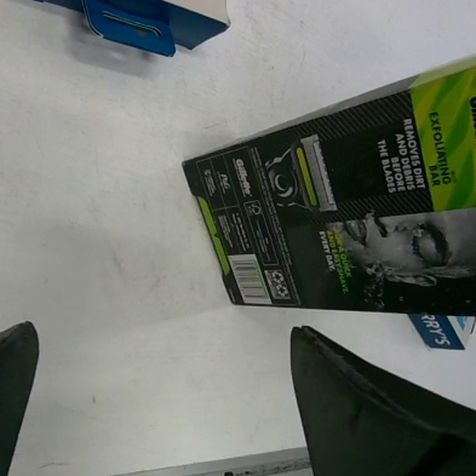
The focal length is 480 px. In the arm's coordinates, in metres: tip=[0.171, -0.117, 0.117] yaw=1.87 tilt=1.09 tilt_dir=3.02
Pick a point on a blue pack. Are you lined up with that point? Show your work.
Blue pack: at (153, 17)
Spot straight below the gripper: (41, 321)
Gap right in the image ≈ 0.046 m
Gap up in the image ≈ 0.159 m
Image right, in the arm's axes = (cos(yaw), sin(yaw)) = (cos(1.87), sin(1.87)) = (-0.295, 0.956)
Image up, in the arm's axes = (-sin(yaw), cos(yaw)) = (-0.956, -0.295)
Move = gap right · image right + gap up · image up = 0.046 · (-0.295, 0.956) + 0.159 · (-0.956, -0.295) = (-0.166, -0.003) m
Goal = tip + move = (0.171, -0.117) + (-0.166, -0.003) = (0.005, -0.120) m
Distance to move = √((-0.166)² + (-0.003)²) = 0.166 m
Lined up (within 0.02 m)? 0.166 ≥ 0.02, so no
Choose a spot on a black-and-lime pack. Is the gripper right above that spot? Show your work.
Black-and-lime pack: at (362, 205)
Spot straight below the gripper: (41, 321)
Gap right in the image ≈ 0.101 m
Gap up in the image ≈ 0.054 m
Image right, in the arm's axes = (cos(yaw), sin(yaw)) = (cos(1.87), sin(1.87)) = (-0.295, 0.956)
Image up, in the arm's axes = (-sin(yaw), cos(yaw)) = (-0.956, -0.295)
Move = gap right · image right + gap up · image up = 0.101 · (-0.295, 0.956) + 0.054 · (-0.956, -0.295) = (-0.081, 0.081) m
Goal = tip + move = (0.171, -0.117) + (-0.081, 0.081) = (0.090, -0.036) m
Distance to move = √((-0.081)² + 0.081²) = 0.115 m
Lined up (within 0.02 m)? 0.115 ≥ 0.02, so no
